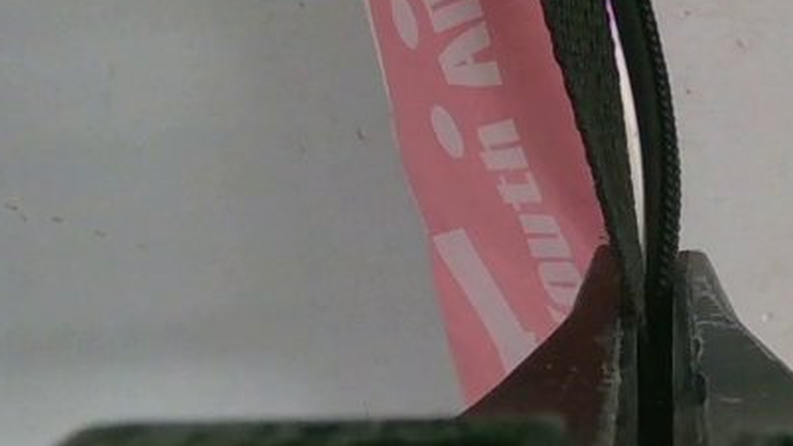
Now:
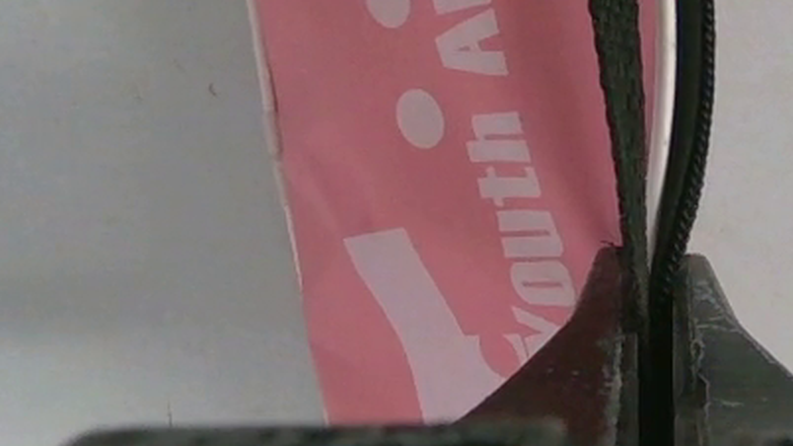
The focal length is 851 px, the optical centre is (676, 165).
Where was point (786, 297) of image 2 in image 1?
out of view
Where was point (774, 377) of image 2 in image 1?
on the gripper
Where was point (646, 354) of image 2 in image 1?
on the gripper
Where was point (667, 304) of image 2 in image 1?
on the gripper
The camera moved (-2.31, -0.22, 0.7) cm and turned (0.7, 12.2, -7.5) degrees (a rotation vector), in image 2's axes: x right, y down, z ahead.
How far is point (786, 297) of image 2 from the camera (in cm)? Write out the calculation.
Same point in image 1: out of view, so can't triangulate
Estimated depth: about 25.3 cm
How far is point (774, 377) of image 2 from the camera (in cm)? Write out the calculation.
Same point in image 1: it moves with the camera, so can't triangulate
Estimated depth: about 9.0 cm
